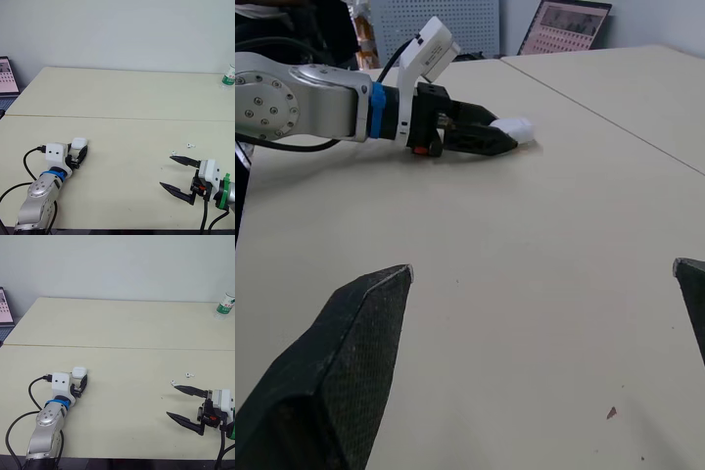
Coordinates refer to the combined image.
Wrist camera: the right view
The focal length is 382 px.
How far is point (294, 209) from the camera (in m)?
0.31
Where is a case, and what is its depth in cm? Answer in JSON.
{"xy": [514, 127], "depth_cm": 39.9}
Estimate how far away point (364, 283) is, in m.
0.08
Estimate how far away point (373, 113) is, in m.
0.35
